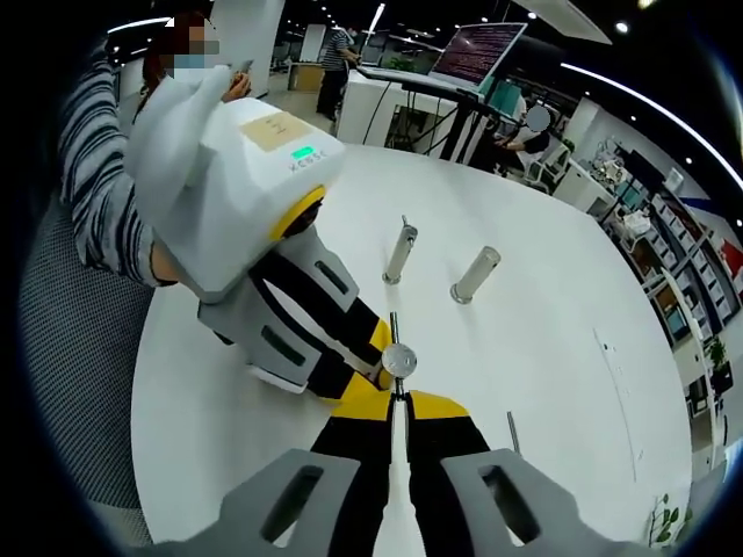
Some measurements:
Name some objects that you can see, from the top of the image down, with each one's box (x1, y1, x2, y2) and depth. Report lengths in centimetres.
silver metal cylinder: [383, 216, 418, 284], 19.7 cm
silver metal cylinder: [450, 246, 502, 304], 20.5 cm

